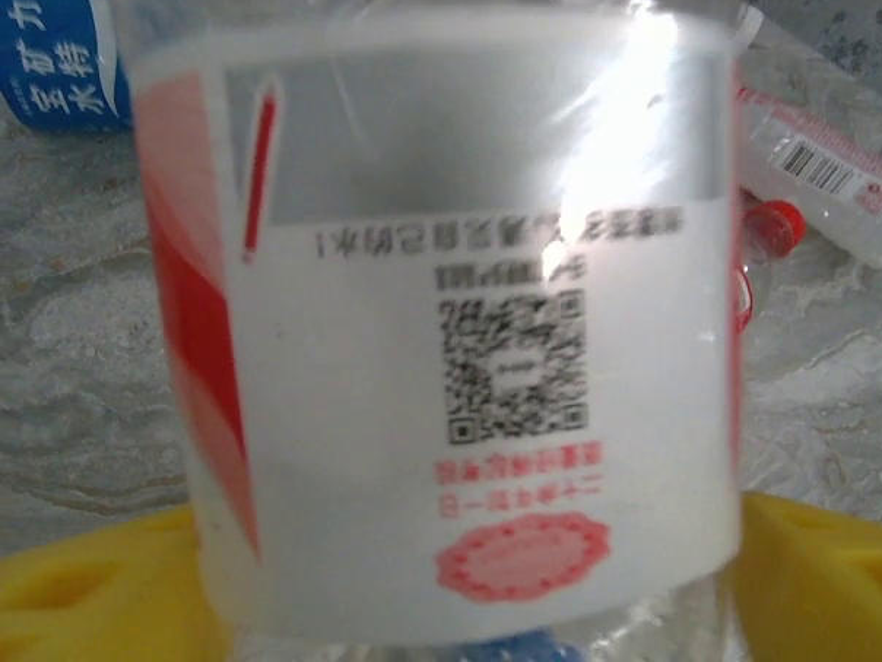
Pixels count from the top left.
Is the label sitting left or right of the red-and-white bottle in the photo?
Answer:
left
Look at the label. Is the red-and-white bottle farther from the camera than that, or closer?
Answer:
farther
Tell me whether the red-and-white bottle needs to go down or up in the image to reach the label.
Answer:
down
